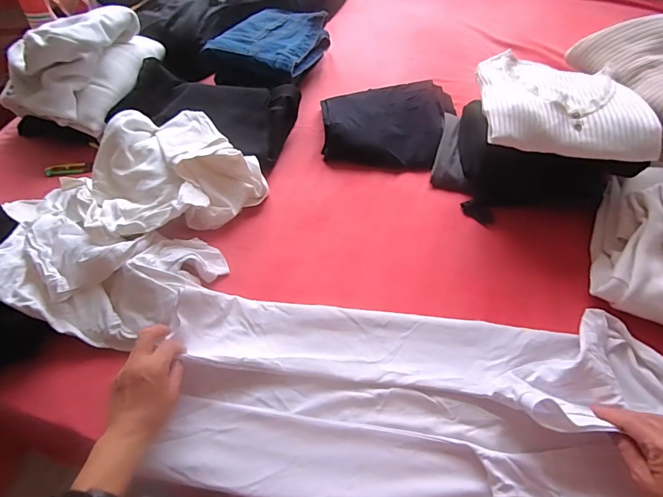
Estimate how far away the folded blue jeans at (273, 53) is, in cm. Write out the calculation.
Edge pixels: (201, 49), (327, 48)
Real span ≈ 28.8 cm
Span in the image = √((327 - 201)² + (49 - 48)²) = 126 px
Focal length ≈ 400 px
Depth = focal length × real span / span in the image = 400 × 28.8 / 126 = 91.4 cm
